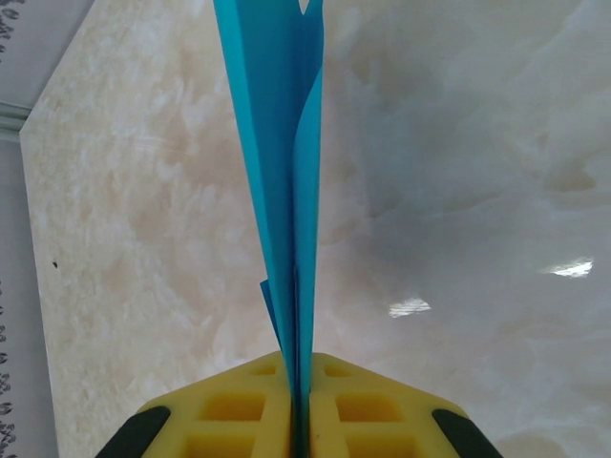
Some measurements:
Q: What's the camera's distance to the spot at [494, 159]?
A: About 5.6 in
Q: Which one is more distant from the lens: the spot at [349, 344] or the paper plane at [287, 143]?
A: The spot at [349, 344]
Q: Please determine whether the spot at [130, 293] is closer to the camera than the spot at [335, 208].
A: No
Q: The spot at [442, 174] vs the spot at [210, 220], which is nearer the lens?
A: The spot at [442, 174]
Q: Using depth, how far is the paper plane at [287, 143] from the spot at [55, 422]?
A: About 21.9 in
Q: What's the camera depth reading for the spot at [55, 422]?
A: About 18.2 in
